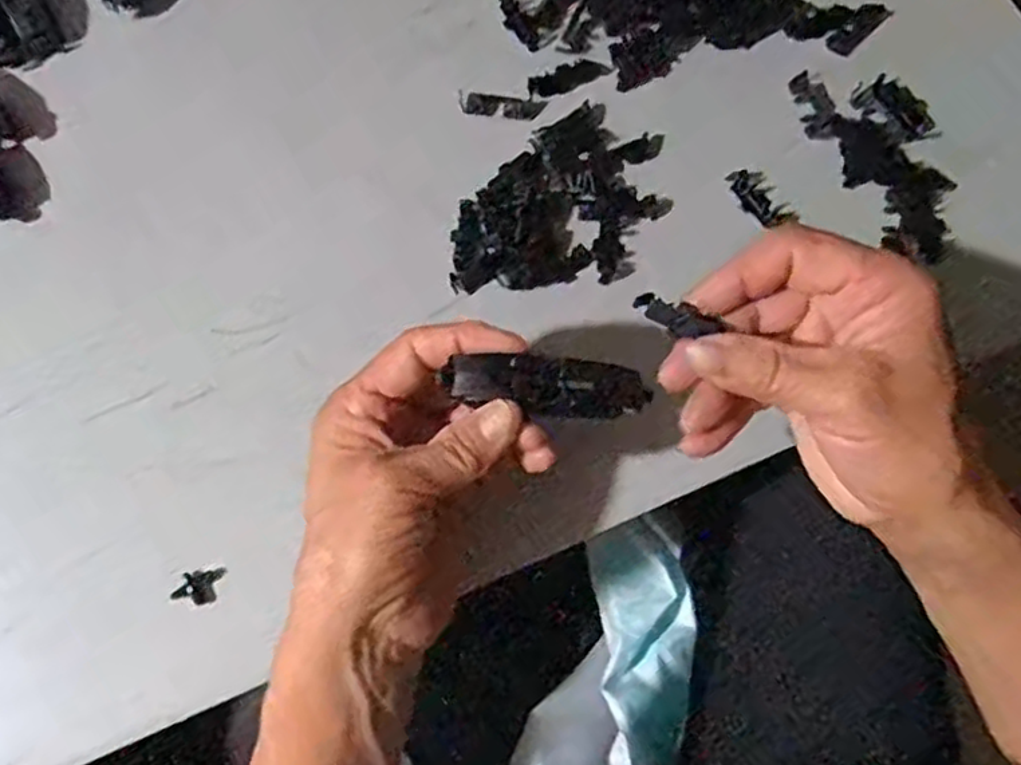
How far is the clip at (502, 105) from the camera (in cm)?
39.9
